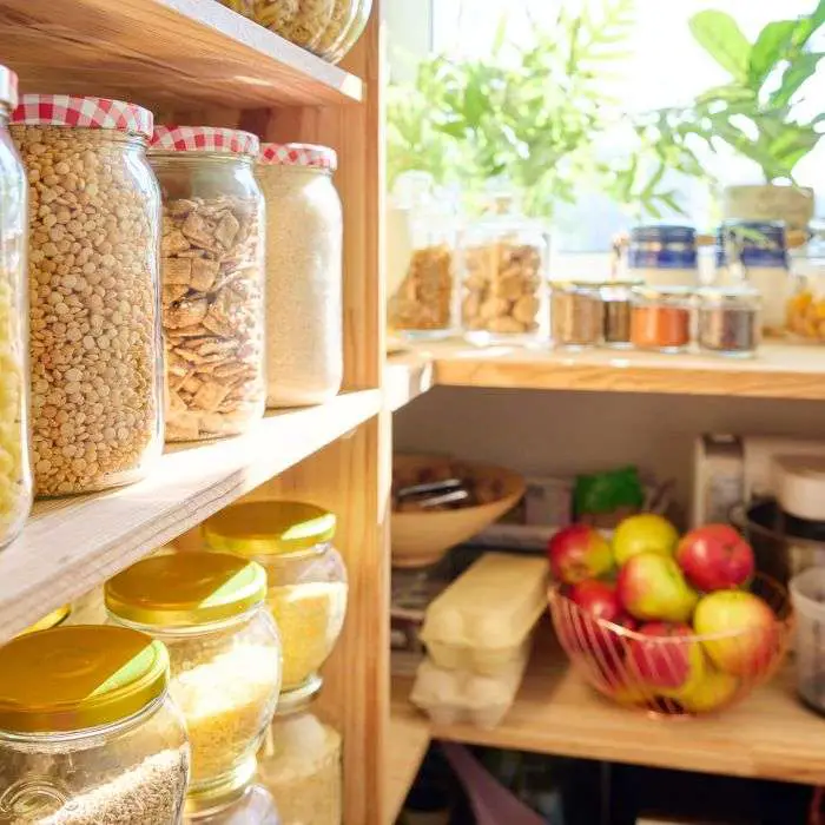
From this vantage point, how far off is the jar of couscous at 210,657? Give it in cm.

Roughly 108.5 centimeters

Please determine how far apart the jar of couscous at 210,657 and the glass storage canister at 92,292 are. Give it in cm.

Roughly 28.9 centimeters

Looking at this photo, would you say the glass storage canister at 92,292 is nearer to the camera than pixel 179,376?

Yep

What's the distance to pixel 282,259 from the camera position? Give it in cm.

Roughly 117.2 centimeters

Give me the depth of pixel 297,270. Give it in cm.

Roughly 117.8 centimeters

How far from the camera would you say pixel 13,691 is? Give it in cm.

Roughly 90.6 centimeters

